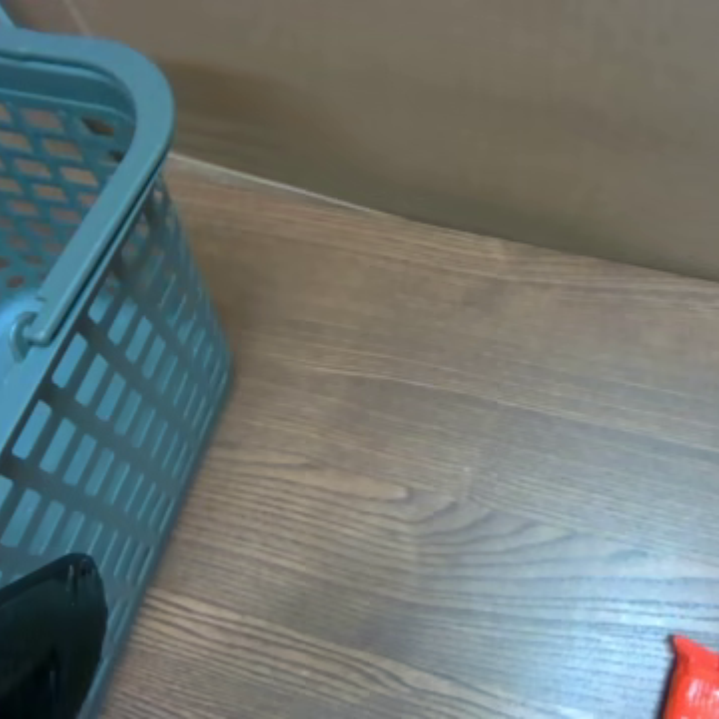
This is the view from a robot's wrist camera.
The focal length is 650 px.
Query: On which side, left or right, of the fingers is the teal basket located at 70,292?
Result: left
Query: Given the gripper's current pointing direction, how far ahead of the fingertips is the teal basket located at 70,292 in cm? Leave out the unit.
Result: 20
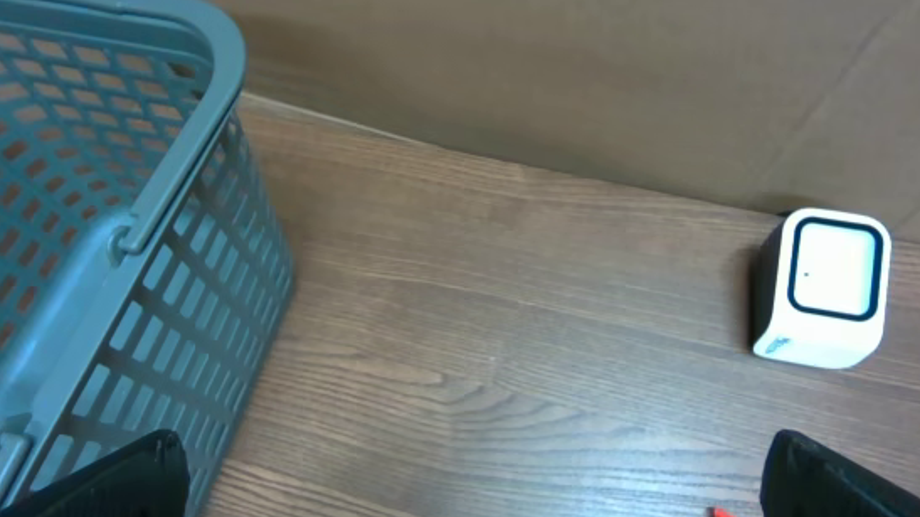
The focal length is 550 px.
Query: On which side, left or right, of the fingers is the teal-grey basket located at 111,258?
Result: left
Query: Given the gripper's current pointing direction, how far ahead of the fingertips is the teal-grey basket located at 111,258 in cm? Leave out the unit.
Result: 18
